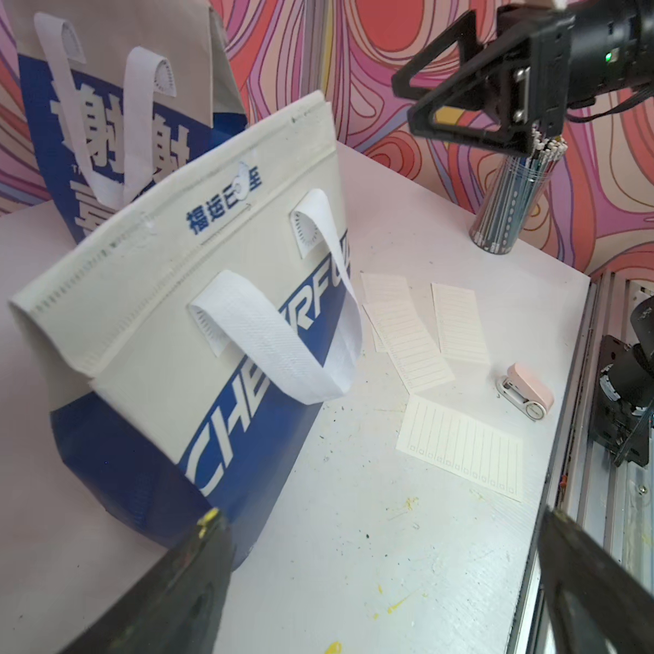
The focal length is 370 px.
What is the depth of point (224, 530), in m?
0.091
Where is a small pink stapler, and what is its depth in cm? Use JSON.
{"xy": [529, 392], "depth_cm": 43.9}
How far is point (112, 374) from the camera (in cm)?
12.5
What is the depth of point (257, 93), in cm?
72.9
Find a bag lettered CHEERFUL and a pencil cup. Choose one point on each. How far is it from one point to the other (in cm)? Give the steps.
Bag lettered CHEERFUL: at (195, 340), depth ≈ 16.4 cm
Pencil cup: at (515, 203), depth ≈ 60.4 cm
Offset in the image plane ≈ 35.7 cm
Depth offset = 60.4 − 16.4 = 44.0 cm
Straight-line distance = √(offset in the image plane² + depth offset²) = √(35.7² + 44.0²) = 56.7 cm
